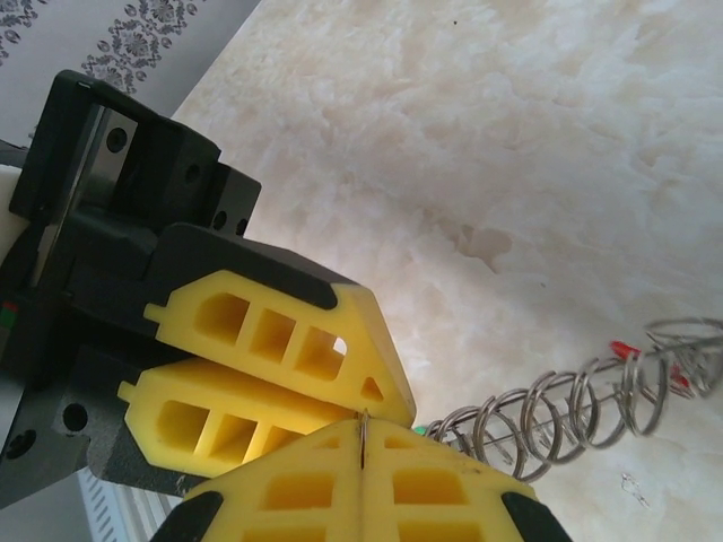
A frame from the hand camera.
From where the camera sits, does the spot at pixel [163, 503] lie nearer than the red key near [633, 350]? No
